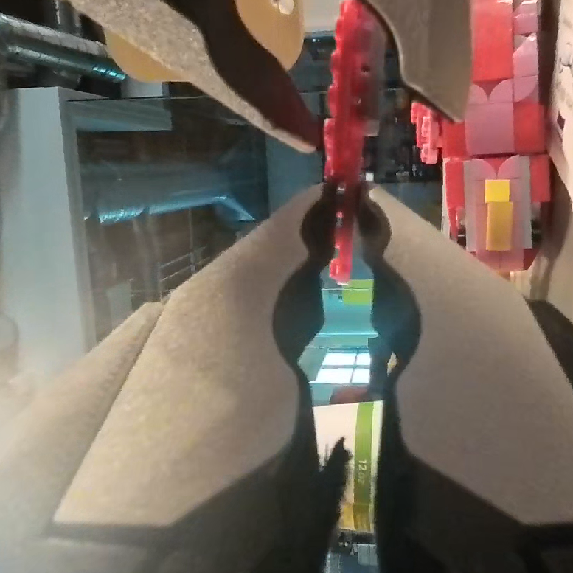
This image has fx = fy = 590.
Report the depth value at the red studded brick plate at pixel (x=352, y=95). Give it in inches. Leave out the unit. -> 5.2
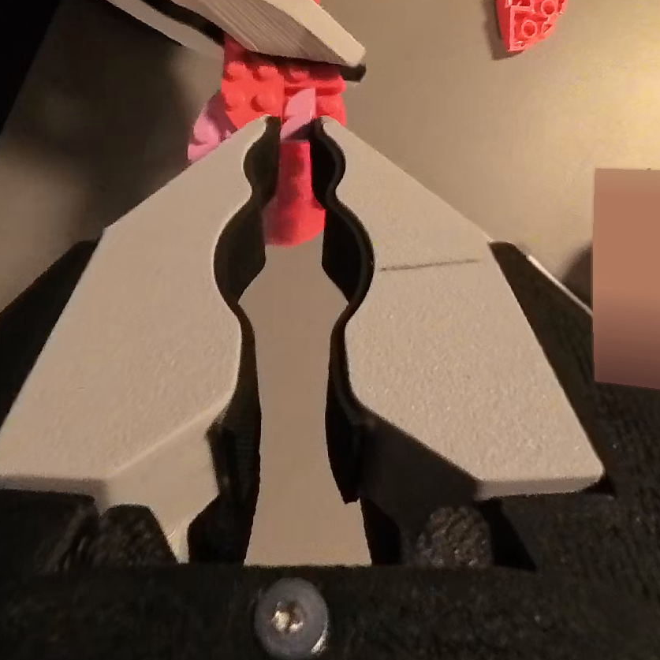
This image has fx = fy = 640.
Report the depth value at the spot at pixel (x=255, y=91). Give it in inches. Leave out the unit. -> 5.9
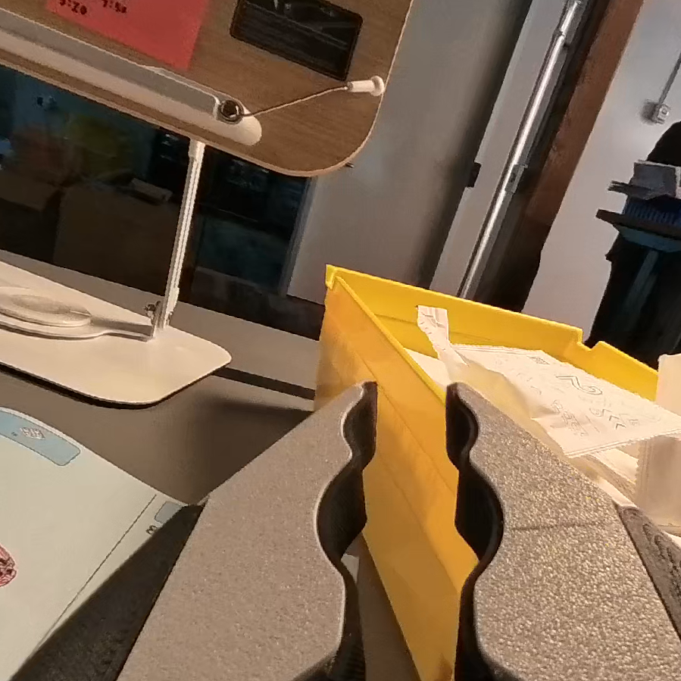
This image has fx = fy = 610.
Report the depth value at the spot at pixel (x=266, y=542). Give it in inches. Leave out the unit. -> 3.4
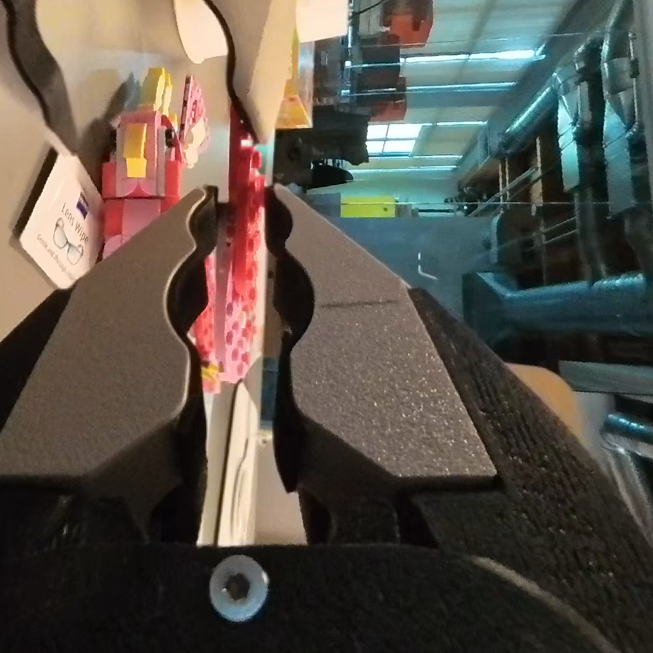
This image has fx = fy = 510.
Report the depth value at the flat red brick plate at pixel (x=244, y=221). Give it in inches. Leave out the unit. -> 5.0
